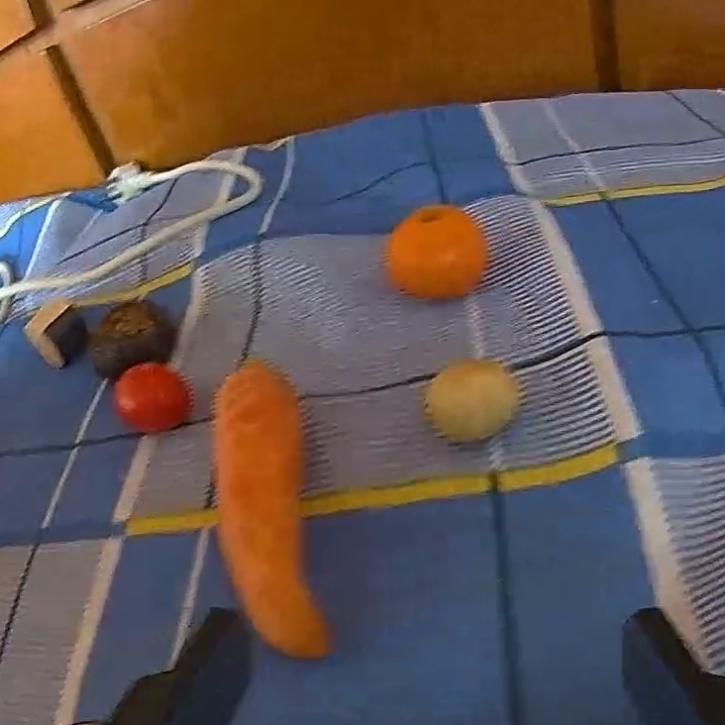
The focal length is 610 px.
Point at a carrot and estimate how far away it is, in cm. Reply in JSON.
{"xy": [258, 447], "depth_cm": 17.5}
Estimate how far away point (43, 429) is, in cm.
23.9
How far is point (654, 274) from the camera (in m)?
0.22
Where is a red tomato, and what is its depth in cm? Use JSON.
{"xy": [153, 397], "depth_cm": 21.1}
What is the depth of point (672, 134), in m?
0.30
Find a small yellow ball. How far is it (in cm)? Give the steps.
Pixel: (472, 397)
Opposite edges: (432, 423), (512, 375)
Span in the image = √((512 − 432)² + (423 − 375)²) = 93 px
Actual span ≈ 2.8 cm
Depth = focal length × actual span / span in the image = 610 × 2.8 / 93 = 18.4 cm
